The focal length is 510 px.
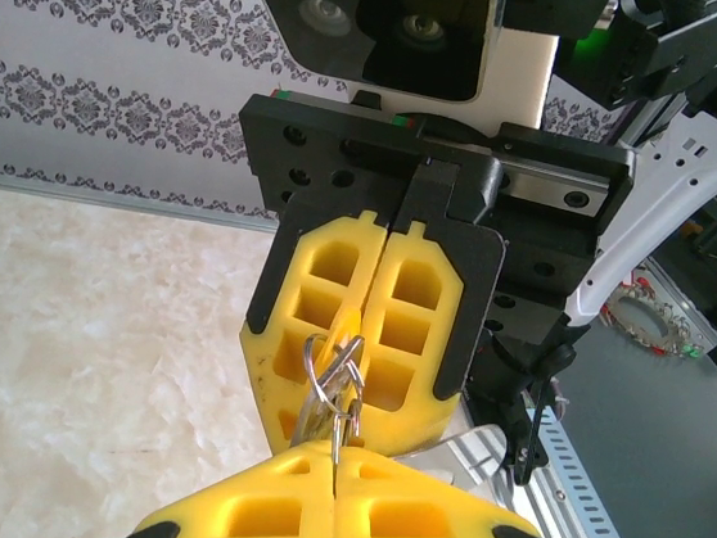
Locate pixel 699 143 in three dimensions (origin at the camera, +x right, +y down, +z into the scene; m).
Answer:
(0.263, -0.097, 0.404)

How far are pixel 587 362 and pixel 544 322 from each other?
0.605m

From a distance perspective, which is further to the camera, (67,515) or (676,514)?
(676,514)

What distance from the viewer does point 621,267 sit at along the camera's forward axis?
1.474 ft

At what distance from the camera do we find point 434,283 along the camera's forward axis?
0.384 feet

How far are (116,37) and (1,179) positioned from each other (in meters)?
0.228

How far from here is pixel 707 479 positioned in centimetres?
60.9

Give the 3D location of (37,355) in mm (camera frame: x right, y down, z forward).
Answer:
(-280, 75, 421)

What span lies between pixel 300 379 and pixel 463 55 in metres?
0.077

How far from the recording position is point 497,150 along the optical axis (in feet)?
0.445

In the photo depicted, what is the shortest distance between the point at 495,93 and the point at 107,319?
455 millimetres

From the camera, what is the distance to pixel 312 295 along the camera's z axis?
11.9cm

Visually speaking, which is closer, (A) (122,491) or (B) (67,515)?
(B) (67,515)

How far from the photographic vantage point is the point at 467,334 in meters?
0.111

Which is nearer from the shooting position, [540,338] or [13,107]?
[540,338]

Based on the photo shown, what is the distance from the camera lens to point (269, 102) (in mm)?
137

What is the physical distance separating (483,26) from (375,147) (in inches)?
1.79

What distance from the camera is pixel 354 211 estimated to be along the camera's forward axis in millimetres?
124

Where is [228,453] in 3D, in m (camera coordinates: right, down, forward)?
(-0.111, 0.158, 0.419)

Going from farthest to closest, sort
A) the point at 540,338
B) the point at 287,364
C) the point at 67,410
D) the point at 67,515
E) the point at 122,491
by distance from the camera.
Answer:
the point at 67,410, the point at 122,491, the point at 67,515, the point at 540,338, the point at 287,364

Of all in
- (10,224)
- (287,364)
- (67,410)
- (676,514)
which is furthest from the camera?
(676,514)

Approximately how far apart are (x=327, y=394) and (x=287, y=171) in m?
0.071

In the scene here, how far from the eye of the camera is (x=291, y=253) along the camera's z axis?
12.1 cm
